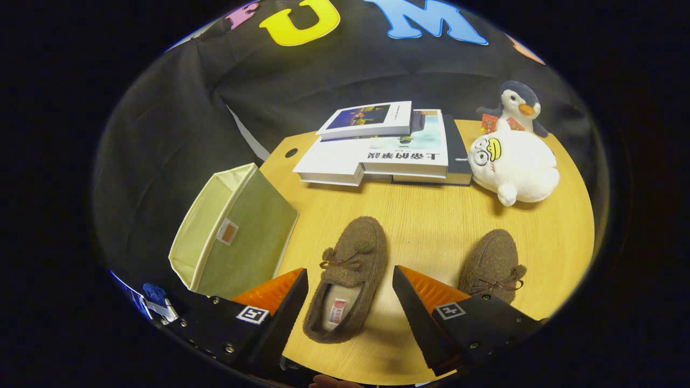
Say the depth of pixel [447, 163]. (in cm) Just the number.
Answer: 26.2
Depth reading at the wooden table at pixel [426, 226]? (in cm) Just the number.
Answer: 28.7
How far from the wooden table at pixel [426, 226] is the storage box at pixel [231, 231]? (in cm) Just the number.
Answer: 32.4
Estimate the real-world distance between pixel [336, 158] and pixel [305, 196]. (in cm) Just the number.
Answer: 13.9
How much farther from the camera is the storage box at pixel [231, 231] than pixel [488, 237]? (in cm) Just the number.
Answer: 4.4
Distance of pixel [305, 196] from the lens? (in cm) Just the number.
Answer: 43.3
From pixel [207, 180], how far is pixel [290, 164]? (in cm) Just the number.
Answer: 58.2
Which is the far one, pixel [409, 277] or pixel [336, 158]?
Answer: pixel [336, 158]
